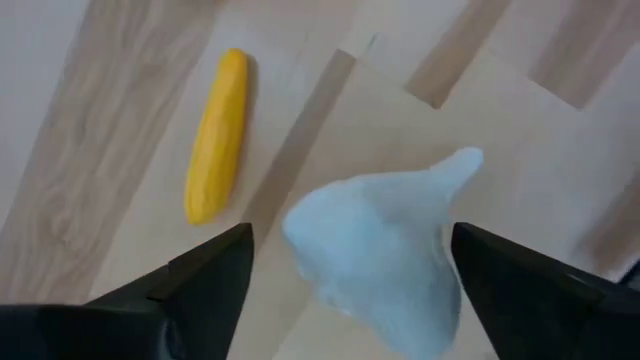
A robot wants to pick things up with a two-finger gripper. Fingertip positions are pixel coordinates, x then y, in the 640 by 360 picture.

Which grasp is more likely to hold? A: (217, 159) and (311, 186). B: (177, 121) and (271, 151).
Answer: B

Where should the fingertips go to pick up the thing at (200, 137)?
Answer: [[176, 127], [270, 153]]

